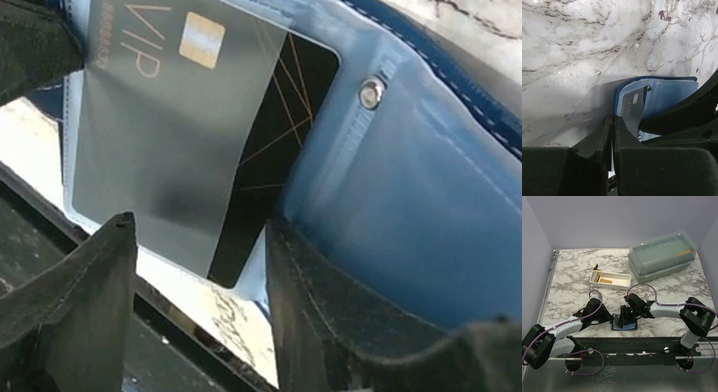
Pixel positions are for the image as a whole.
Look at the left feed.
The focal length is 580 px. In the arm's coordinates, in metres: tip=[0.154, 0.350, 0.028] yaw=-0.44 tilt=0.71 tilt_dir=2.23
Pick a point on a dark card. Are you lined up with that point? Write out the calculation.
Dark card: at (188, 119)
Where the gripper would land, going straight down: (202, 225)
Offset right in the image ~ -0.001 m
Offset up in the image ~ 0.031 m
Image right, in the arm's axes = (cos(yaw), sin(yaw)) = (cos(-0.44), sin(-0.44)) = (0.905, -0.426)
Image up, in the arm's axes = (-sin(yaw), cos(yaw)) = (0.426, 0.905)
Move = offset right * image right + offset up * image up = -0.001 * (0.905, -0.426) + 0.031 * (0.426, 0.905) = (0.012, 0.028) m
Target = tip + move = (0.154, 0.350) + (0.012, 0.028) = (0.166, 0.378) m
Length of the move = sqrt(0.012**2 + 0.028**2) = 0.030 m
Lined up (within 0.02 m)? 0.030 >= 0.02, so no
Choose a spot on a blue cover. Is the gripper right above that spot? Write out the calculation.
Blue cover: at (481, 222)
Where the gripper would land, going straight down: (202, 225)
Offset right in the image ~ 0.064 m
Offset up in the image ~ 0.030 m
Image right, in the arm's axes = (cos(yaw), sin(yaw)) = (cos(-0.44), sin(-0.44)) = (0.905, -0.426)
Image up, in the arm's axes = (-sin(yaw), cos(yaw)) = (0.426, 0.905)
Move = offset right * image right + offset up * image up = 0.064 * (0.905, -0.426) + 0.030 * (0.426, 0.905) = (0.071, 0.000) m
Target = tip + move = (0.154, 0.350) + (0.071, 0.000) = (0.225, 0.350) m
Length of the move = sqrt(0.071**2 + 0.000**2) = 0.071 m
Lined up (within 0.02 m)? 0.071 >= 0.02, so no
